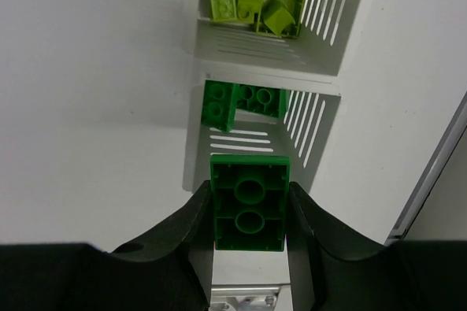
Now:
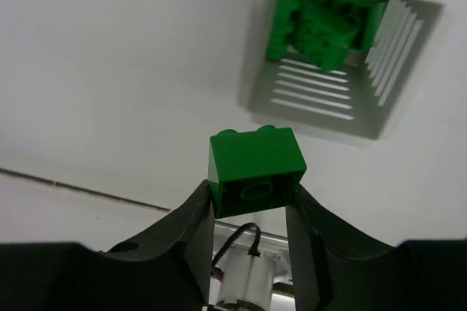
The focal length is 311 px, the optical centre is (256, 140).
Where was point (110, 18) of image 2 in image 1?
[21, 103]
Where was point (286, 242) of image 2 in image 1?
[232, 289]
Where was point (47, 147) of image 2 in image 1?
out of view
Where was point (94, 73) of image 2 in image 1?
[3, 160]
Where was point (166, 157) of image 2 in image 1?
[97, 233]
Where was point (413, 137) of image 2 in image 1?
[329, 175]
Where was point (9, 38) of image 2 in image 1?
out of view
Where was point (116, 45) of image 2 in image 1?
[29, 129]
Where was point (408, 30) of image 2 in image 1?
[317, 107]
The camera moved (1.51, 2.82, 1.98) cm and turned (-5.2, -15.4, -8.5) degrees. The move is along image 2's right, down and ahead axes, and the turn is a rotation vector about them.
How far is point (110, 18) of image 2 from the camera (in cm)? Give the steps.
Same point in image 1: (21, 103)
Lens distortion: small
Without the rotation = (21, 103) rotated by (5.2, 15.4, 8.5) degrees = (138, 57)
Shift in y = 57 - 18 = 39 px
Pixels from centre = 57 - 140 = -83 px
Depth = (focal length * move down - pixels from centre * move ahead) / shift = (311 * 2.82 - (-83) * 1.98) / 39 = (877.02 - (-164.34)) / 39 = 1041.36 / 39 = 26.7 cm
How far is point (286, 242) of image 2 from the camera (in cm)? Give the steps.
Same point in image 1: (232, 289)
Lens distortion: small
Without the rotation = (232, 289) rotated by (5.2, 15.4, 8.5) degrees = (296, 258)
Shift in y = 258 - 242 = 16 px
Pixels from centre = 258 - 140 = 118 px
Depth = (focal length * move down - pixels from centre * move ahead) / shift = (311 * 2.82 - 118 * 1.98) / 16 = (877.02 - 233.64) / 16 = 643.38 / 16 = 40.2 cm
